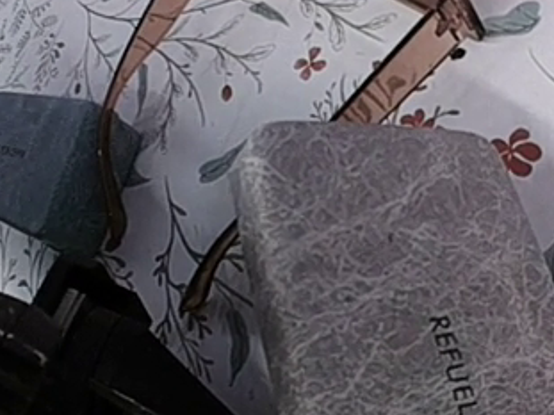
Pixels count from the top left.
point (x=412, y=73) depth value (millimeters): 175
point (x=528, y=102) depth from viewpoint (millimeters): 173
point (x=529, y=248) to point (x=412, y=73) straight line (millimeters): 72
